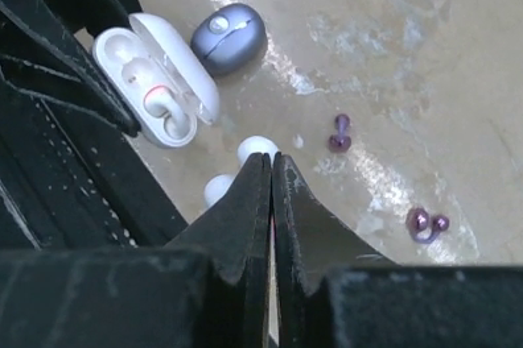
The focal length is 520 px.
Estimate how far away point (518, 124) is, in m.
0.410
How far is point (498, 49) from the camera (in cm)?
42.6
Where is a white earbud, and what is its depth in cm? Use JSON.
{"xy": [159, 102], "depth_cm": 24.6}
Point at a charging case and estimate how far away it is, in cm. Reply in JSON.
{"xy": [148, 56], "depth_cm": 25.1}
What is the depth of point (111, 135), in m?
0.427
